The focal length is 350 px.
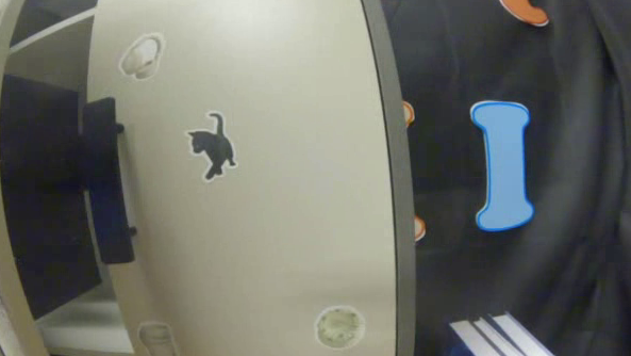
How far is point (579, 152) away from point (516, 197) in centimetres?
23.7

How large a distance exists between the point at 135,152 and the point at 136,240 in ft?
0.298

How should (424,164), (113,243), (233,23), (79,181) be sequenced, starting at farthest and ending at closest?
(424,164) > (79,181) > (233,23) > (113,243)

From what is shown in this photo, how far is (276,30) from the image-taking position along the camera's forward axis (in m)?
0.279

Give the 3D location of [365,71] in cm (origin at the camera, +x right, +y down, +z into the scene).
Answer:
(4.2, -10.4, 27.8)

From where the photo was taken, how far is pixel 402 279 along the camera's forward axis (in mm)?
277

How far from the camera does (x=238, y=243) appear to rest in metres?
0.277

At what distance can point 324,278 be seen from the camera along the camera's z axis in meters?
0.277

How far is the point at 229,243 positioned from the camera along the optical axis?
277mm

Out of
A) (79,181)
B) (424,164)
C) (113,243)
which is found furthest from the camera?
(424,164)

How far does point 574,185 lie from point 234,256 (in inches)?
30.89

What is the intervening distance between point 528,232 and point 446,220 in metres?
0.216

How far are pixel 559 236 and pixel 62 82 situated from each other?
1087mm

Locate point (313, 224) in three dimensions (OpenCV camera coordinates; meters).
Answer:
(-0.002, 0.043, 0.277)

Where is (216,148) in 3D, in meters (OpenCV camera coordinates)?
(-0.082, -0.030, 0.278)

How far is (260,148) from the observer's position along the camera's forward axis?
27.8cm

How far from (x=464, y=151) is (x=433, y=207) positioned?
14.6cm

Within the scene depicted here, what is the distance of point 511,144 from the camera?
65.5 cm

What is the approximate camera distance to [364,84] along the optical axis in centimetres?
27.8

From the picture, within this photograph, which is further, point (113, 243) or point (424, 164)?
point (424, 164)

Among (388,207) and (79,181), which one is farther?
(79,181)

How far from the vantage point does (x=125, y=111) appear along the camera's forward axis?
0.282 meters
